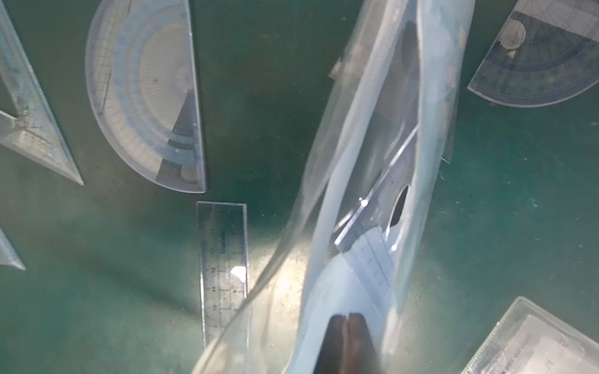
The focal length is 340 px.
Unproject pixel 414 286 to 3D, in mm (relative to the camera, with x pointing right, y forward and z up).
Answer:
(58, 169, -45)

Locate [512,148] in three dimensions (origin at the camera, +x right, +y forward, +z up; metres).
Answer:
(0.096, 0.142, 0.016)

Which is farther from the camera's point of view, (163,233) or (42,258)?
(42,258)

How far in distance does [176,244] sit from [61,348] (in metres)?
0.10

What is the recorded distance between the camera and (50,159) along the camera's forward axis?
7.88 inches

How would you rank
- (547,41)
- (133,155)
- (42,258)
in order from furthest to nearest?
1. (42,258)
2. (133,155)
3. (547,41)

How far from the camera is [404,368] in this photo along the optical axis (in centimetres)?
18.1

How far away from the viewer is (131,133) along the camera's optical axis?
0.18 m

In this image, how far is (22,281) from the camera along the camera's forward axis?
0.736ft

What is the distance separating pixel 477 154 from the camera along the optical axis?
14.7 centimetres

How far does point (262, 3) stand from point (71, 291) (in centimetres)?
18.4

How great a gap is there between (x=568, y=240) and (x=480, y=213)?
4.1cm

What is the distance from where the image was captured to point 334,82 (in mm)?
154

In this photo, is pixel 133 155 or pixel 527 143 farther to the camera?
pixel 133 155

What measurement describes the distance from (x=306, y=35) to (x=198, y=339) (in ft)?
0.53

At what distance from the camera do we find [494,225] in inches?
6.01

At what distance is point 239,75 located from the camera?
16.4 centimetres

